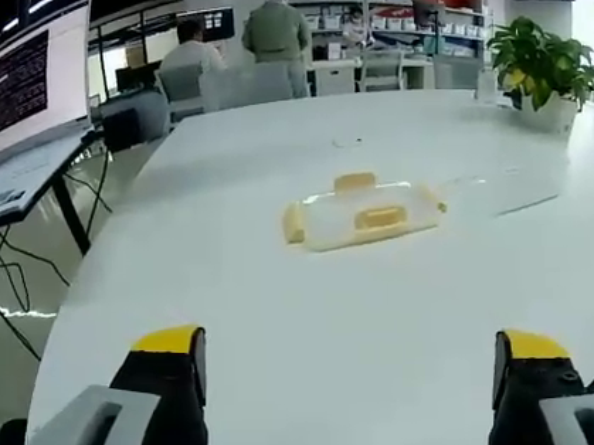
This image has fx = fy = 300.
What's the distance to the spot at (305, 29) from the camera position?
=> Looks like 2272mm.
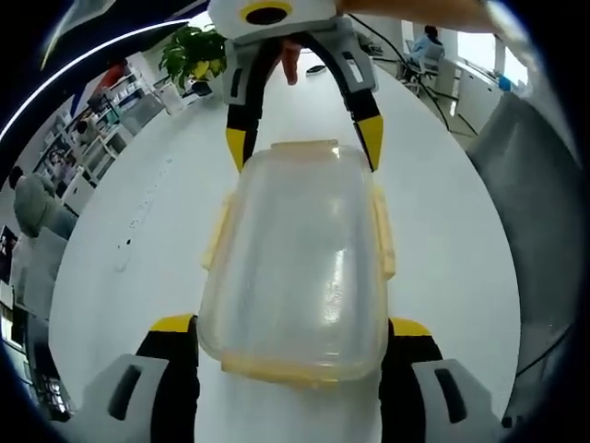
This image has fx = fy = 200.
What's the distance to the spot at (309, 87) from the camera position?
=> Looks like 446mm.
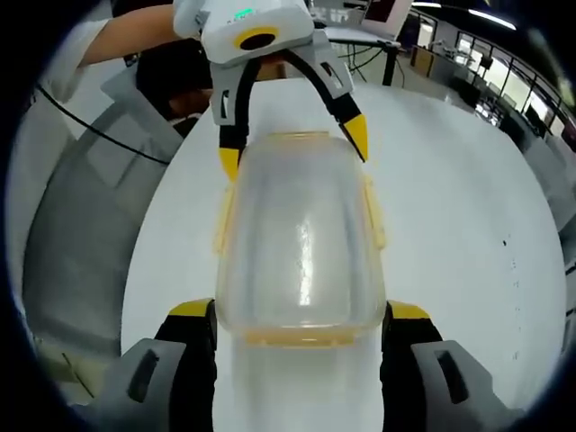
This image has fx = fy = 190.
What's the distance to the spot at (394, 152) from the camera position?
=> Looks like 265mm.
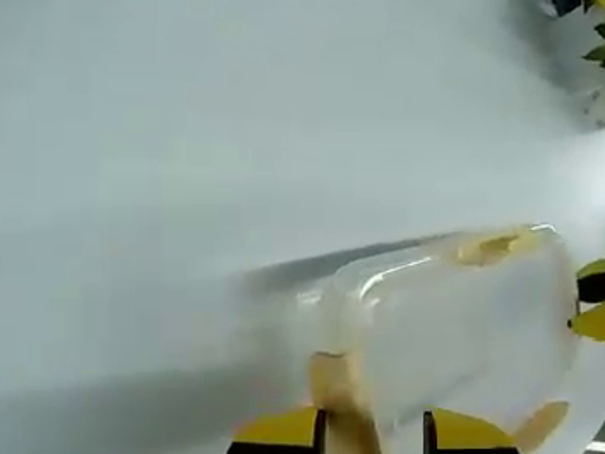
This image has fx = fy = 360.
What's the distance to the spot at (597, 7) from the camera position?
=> Looks like 292mm.
